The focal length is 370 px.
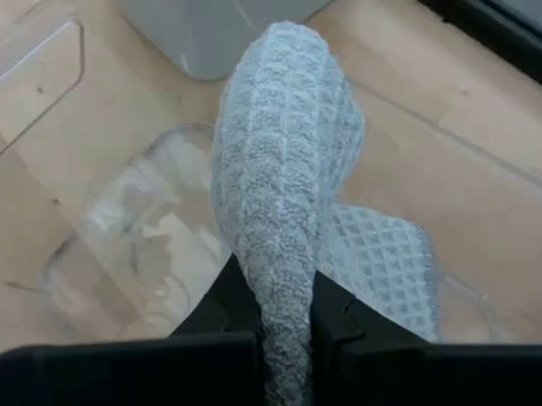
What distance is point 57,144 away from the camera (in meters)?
0.219

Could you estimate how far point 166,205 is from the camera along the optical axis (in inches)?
8.37

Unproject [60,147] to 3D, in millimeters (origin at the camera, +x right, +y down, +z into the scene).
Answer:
(-133, -35, 219)

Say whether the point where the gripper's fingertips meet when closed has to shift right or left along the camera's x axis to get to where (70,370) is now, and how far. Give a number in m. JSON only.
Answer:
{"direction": "left", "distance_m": 0.019}

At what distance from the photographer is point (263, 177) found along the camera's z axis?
83 millimetres

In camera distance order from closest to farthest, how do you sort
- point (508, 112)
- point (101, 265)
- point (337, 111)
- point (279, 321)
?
point (279, 321)
point (337, 111)
point (101, 265)
point (508, 112)

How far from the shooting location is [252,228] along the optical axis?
8.0 cm

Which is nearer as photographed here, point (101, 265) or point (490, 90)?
point (101, 265)

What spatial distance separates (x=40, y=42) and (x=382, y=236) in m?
0.264

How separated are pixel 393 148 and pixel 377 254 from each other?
0.396ft

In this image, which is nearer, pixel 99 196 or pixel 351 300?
pixel 351 300

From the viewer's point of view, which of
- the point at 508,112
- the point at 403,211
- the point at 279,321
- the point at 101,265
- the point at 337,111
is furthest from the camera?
the point at 508,112

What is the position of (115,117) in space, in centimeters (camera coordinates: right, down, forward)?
(-10.1, -5.6, 23.0)

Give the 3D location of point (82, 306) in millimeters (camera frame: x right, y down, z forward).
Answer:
(-101, 56, 187)

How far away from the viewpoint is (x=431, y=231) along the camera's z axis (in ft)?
0.740

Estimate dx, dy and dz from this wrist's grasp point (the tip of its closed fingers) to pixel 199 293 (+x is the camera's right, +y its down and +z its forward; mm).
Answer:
(-40, 30, 87)

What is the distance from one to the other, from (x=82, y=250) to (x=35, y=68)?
139 mm

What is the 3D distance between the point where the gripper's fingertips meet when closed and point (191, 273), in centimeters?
10.3

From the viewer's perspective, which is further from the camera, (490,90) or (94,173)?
(490,90)

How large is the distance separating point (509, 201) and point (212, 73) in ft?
0.678

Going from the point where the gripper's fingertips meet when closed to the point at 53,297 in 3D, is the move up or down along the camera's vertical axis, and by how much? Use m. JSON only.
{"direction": "down", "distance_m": 0.032}

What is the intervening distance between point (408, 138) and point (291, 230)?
19.5 centimetres

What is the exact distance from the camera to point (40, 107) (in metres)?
0.227

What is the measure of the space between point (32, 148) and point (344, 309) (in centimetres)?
22.6

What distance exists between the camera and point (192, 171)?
222 millimetres

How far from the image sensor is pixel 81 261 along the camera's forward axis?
19.5 cm

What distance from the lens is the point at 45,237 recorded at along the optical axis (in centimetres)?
19.8
